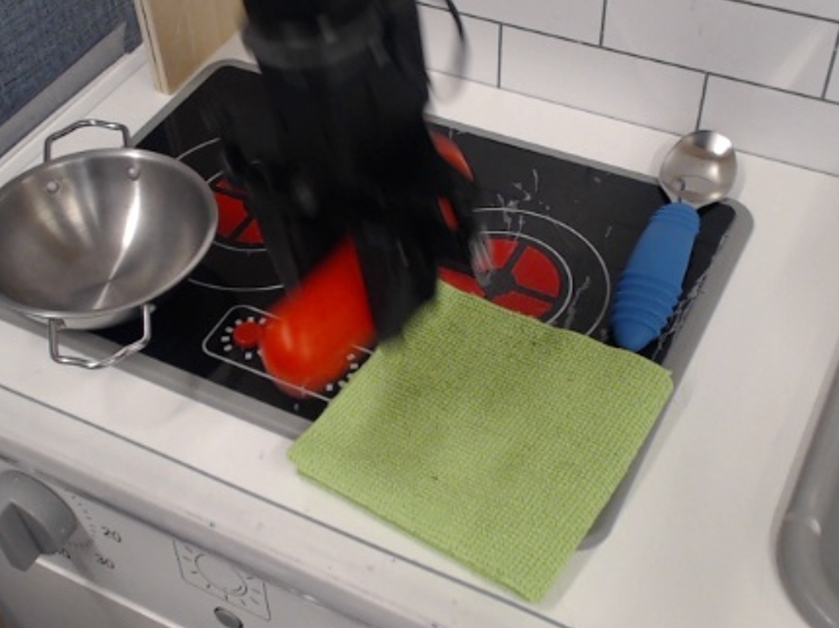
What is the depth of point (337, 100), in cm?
34.3
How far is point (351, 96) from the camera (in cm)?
34.8
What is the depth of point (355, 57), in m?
0.343
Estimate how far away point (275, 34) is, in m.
0.326
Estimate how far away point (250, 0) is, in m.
0.330
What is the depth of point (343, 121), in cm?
34.9
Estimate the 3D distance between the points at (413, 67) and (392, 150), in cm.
3.3
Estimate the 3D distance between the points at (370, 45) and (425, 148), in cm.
3.4
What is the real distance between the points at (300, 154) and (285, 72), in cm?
2.8
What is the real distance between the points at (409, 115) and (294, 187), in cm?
5.0
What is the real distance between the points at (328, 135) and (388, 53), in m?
0.031
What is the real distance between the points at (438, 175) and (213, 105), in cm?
8.8
